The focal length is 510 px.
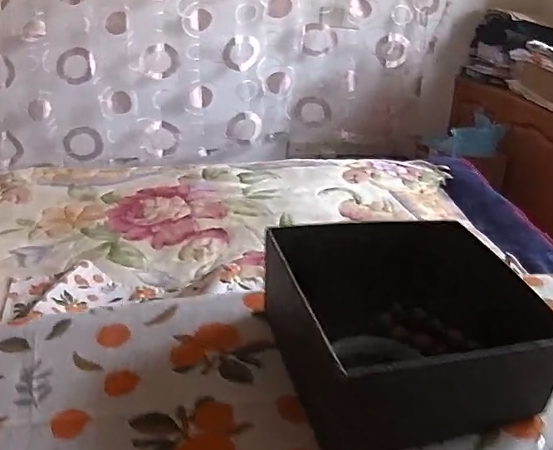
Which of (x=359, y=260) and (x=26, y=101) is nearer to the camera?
(x=359, y=260)

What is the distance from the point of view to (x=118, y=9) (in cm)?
178.3

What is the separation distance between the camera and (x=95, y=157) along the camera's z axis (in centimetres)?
199.4

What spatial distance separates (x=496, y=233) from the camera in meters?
1.13

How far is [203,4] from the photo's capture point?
1.86 meters

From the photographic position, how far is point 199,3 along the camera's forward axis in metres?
1.85

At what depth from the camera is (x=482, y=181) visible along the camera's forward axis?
1.37 m

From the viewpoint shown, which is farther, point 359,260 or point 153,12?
point 153,12

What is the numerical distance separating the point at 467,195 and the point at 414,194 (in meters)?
0.16

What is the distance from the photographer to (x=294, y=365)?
0.25 metres

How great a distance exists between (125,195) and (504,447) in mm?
1106

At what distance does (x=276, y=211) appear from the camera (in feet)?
3.71

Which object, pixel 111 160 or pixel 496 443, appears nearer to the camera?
pixel 496 443

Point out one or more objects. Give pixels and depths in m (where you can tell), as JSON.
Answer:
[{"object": "green bangle", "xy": [377, 353]}, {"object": "orange-print bedspread", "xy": [2, 438], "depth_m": 0.215}, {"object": "black box", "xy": [418, 339], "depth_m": 0.276}]

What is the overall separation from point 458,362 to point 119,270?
784 millimetres

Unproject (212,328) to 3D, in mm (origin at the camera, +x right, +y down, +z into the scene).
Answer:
(-38, 60, 297)

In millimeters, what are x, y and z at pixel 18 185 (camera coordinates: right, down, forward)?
(-653, -138, 1195)

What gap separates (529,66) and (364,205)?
3.767ft
